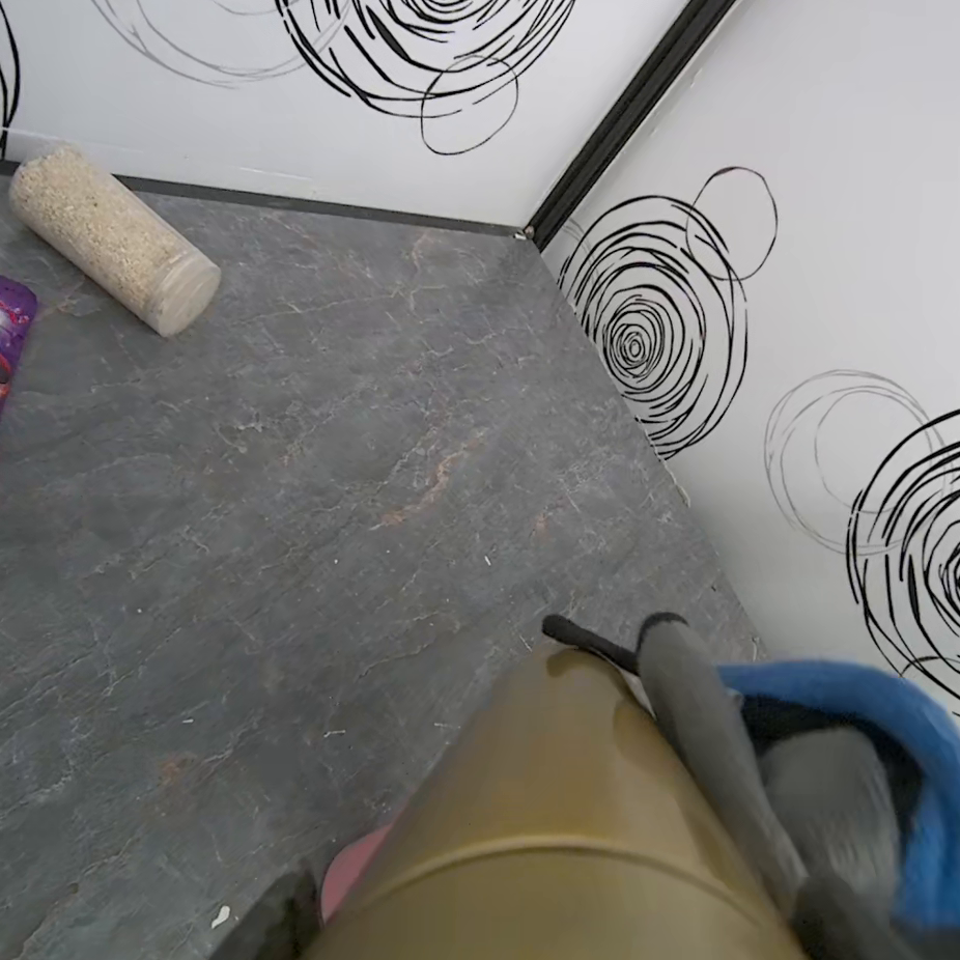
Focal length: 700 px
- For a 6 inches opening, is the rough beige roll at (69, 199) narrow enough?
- yes
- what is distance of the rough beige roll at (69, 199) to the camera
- 48.0 centimetres
